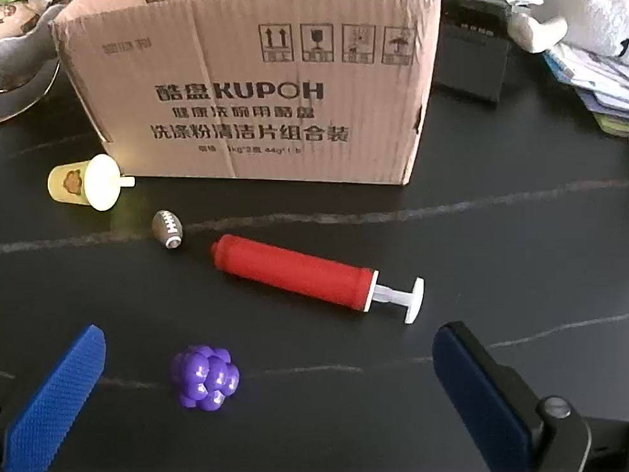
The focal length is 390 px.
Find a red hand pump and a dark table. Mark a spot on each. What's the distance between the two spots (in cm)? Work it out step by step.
Red hand pump: at (299, 273), depth ≈ 22.7 cm
Dark table: at (504, 237), depth ≈ 24.4 cm
Difference across the image ≈ 15.1 cm
Depth difference = 24.4 − 22.7 = 1.7 cm
Distance = √(difference across the image² + depth difference²) = √(15.1² + 1.7²) = 15.2 cm
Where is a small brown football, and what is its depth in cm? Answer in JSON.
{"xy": [167, 228], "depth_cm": 26.0}
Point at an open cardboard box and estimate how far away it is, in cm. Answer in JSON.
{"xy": [254, 77], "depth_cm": 21.8}
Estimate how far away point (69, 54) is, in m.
0.214
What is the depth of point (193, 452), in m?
0.184
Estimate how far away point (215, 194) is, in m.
0.298
